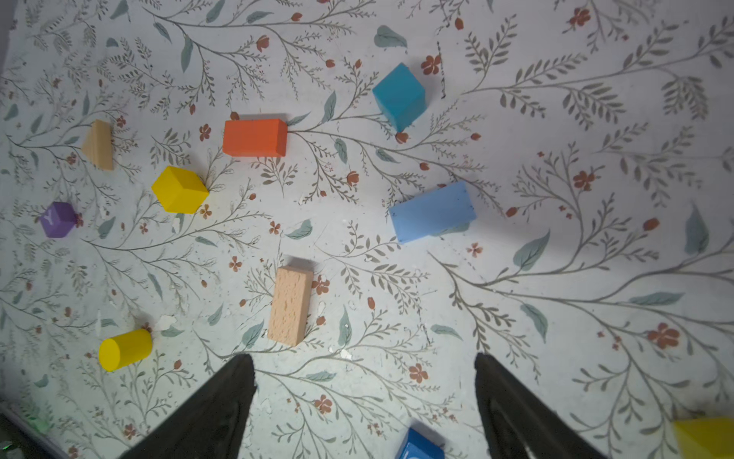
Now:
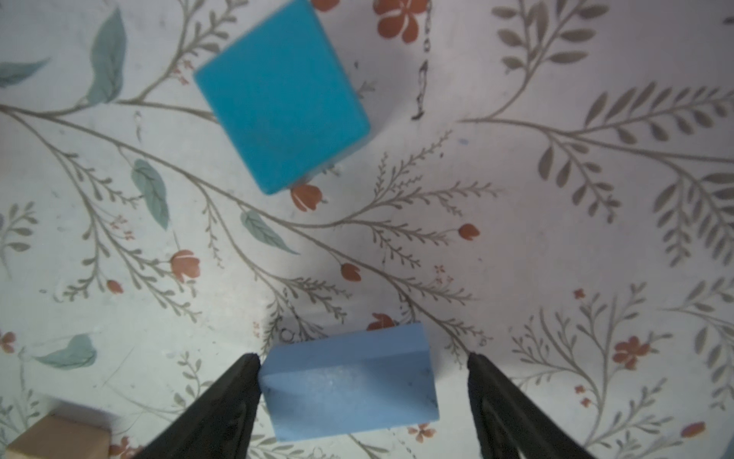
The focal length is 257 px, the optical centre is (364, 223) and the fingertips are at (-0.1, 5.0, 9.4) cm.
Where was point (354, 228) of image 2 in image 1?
[423, 146]
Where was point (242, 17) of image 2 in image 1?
[375, 82]
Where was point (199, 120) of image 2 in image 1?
[360, 119]
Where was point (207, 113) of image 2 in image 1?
[363, 116]
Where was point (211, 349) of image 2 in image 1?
[362, 217]
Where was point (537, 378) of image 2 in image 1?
[533, 205]
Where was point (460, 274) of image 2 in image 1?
[476, 156]
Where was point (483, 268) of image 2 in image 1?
[487, 151]
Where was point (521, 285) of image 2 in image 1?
[508, 155]
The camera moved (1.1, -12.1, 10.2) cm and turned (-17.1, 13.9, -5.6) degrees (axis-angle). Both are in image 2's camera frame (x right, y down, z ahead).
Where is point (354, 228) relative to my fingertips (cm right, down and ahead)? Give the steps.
Same point in image 1: (423, 146)
Lens distortion: small
Corrected for the turn = (423, 146) rotated by (17.1, -13.9, 5.6) degrees = (375, 59)
Disparity in y = 59 - 228 = -169 px
Pixels from centre = 59 - 223 = -164 px
Depth = (focal length · move down - pixels from centre · move ahead) / disparity = (257 · (-12.1) - (-164) · 10.2) / (-169) = (-3109.7 - (-1672.8)) / (-169) = -1436.9 / (-169) = 8.5 cm
Right of the camera = (x - centre x) · depth / focal length = (354 - 364) · 8.5 / 257 = -0.3 cm
Down from the camera = (y - centre y) · depth / focal length = (228 - 223) · 8.5 / 257 = 0.2 cm
Offset = (right, down, depth) - fingertips = (-0.3, 0.2, 8.5) - (-0.1, 5.0, 9.4) = (-0.2, -4.8, -0.9) cm
Would the fingertips close on that exact spot? no
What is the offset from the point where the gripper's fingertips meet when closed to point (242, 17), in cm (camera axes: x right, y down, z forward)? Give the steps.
Same point in image 1: (375, 82)
Lens distortion: small
Corrected for the turn = (375, 82) rotated by (17.1, -13.9, 5.6) degrees = (328, -46)
Disparity in x = 328 - 242 = 86 px
Pixels from centre = 328 - 364 = -36 px
Depth = (focal length · move right - pixels from centre · move ahead) / disparity = (257 · 1.1 - (-36) · 10.2) / 86 = (282.7 - (-367.2)) / 86 = 649.9 / 86 = 7.6 cm
Right of the camera ≈ -3.6 cm
Down from the camera ≈ -5.7 cm
Offset = (right, down, depth) - fingertips = (-3.6, -5.7, 7.6) - (-0.1, 5.0, 9.4) = (-3.5, -10.7, -1.8) cm
Would the fingertips close on that exact spot? no
